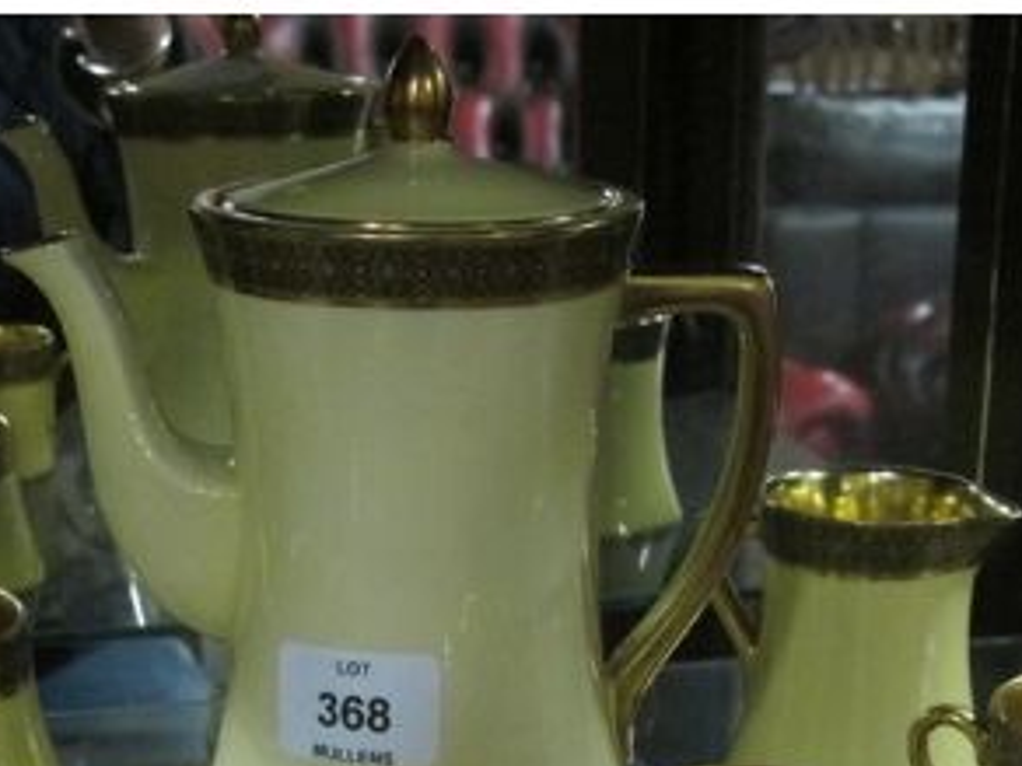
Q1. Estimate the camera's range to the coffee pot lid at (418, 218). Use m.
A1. That's 0.688 m.

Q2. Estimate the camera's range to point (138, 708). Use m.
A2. That's 0.941 m.

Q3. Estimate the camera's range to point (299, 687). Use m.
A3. That's 0.733 m.

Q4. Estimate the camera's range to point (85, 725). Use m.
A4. That's 0.929 m.

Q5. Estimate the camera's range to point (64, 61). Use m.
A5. That's 0.961 m.

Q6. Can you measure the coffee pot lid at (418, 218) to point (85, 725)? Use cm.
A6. Roughly 28.6 cm.

